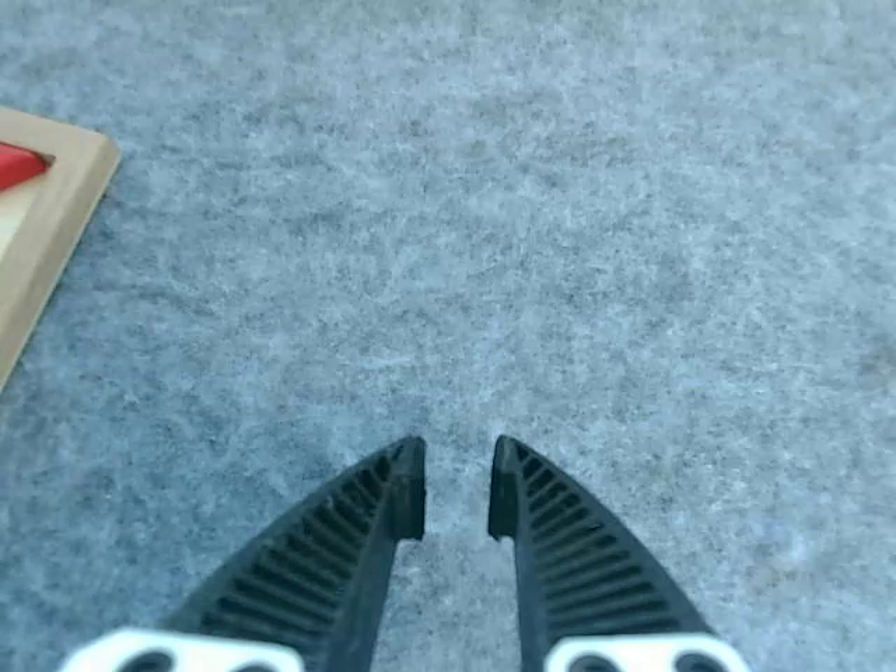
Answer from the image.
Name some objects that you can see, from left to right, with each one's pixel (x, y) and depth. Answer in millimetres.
red block: [17, 165]; 165 mm
wooden tray: [42, 219]; 160 mm

